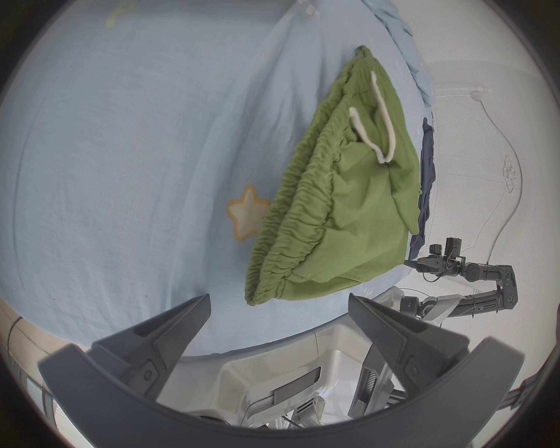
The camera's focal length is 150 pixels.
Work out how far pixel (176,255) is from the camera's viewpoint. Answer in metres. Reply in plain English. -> Pixel (176,255) lies at roughly 0.082 metres from the camera.
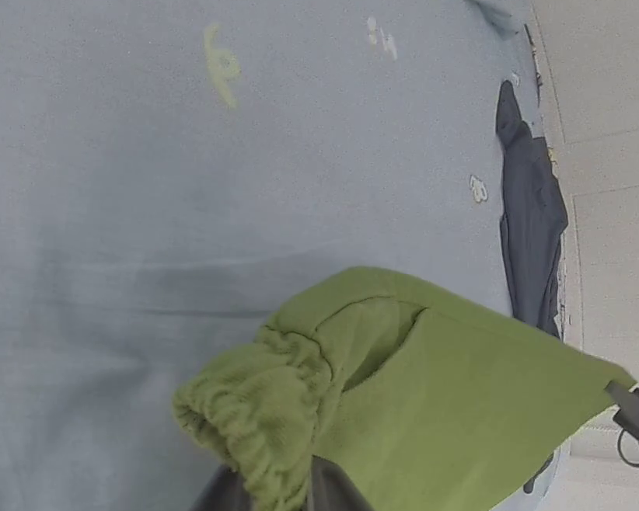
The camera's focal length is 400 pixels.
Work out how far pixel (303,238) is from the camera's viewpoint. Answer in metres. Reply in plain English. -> Pixel (303,238) lies at roughly 0.246 metres from the camera.
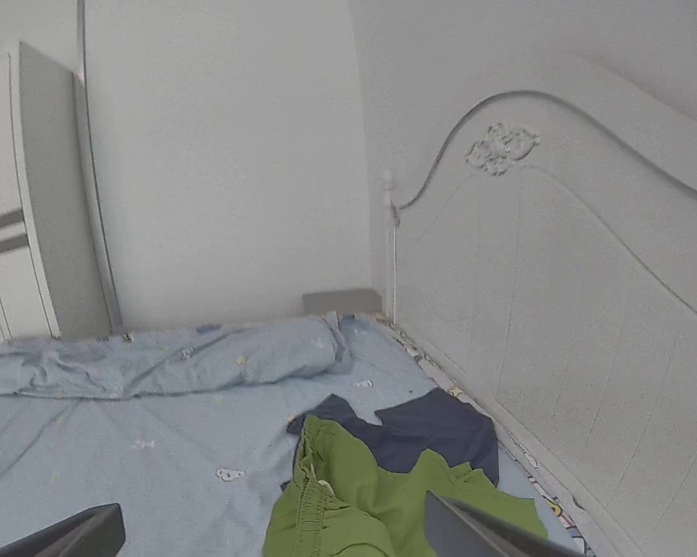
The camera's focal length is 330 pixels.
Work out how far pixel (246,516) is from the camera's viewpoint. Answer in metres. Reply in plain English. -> Pixel (246,516) lies at roughly 0.391 metres from the camera.
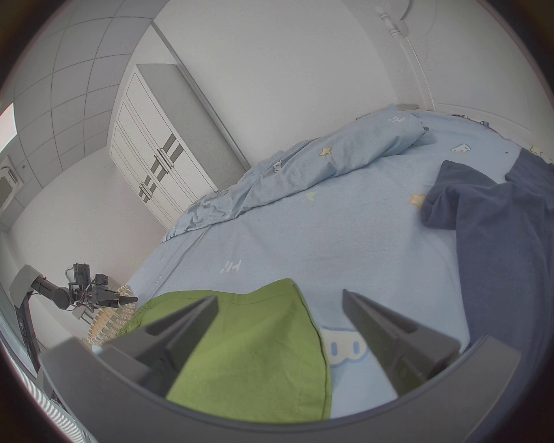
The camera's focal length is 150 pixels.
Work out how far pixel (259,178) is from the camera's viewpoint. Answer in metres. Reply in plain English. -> Pixel (259,178) lies at roughly 0.496 metres from the camera.
